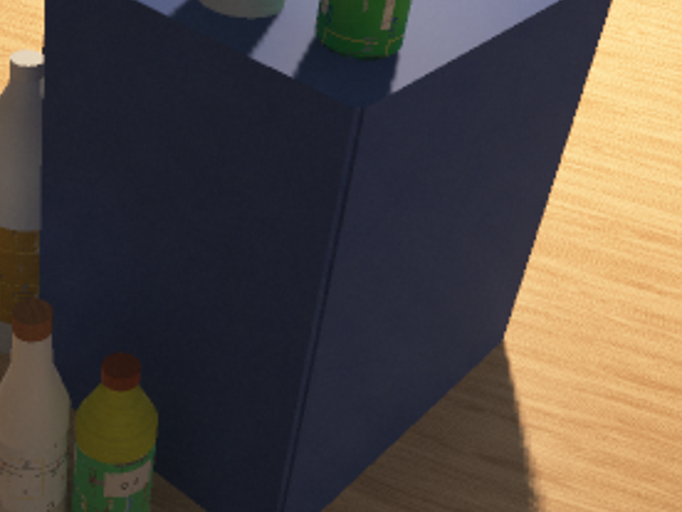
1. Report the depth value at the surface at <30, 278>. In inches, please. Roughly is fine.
About 42 inches
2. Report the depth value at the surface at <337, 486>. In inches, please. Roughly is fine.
About 41 inches
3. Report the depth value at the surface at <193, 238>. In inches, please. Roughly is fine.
About 34 inches
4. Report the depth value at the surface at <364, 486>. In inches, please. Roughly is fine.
About 42 inches
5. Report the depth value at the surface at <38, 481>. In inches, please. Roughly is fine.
About 35 inches
